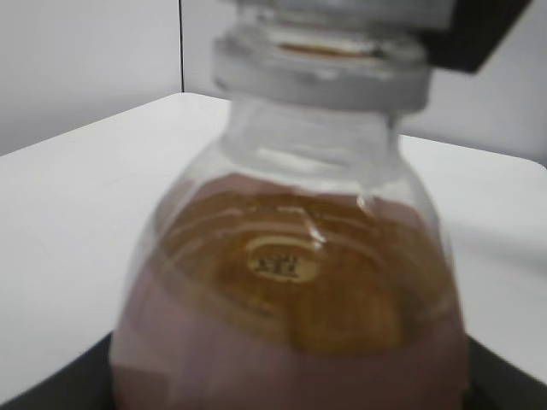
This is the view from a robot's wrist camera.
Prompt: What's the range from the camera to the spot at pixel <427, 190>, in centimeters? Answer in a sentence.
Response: Along the camera's viewing axis, the spot at pixel <427, 190> is 46.9 centimeters out.

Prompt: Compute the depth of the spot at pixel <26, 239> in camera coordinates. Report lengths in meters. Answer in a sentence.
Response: The camera sees the spot at pixel <26, 239> at a depth of 0.339 meters.

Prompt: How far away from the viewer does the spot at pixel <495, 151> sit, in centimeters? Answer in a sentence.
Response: In this image, the depth of the spot at pixel <495, 151> is roughly 60.3 centimeters.

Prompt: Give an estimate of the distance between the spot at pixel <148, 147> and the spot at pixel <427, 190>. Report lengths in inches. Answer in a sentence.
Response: Taking depth into account, the spot at pixel <148, 147> and the spot at pixel <427, 190> are 13.2 inches apart.

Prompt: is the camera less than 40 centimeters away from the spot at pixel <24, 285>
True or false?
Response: true

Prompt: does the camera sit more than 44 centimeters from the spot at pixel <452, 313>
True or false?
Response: false

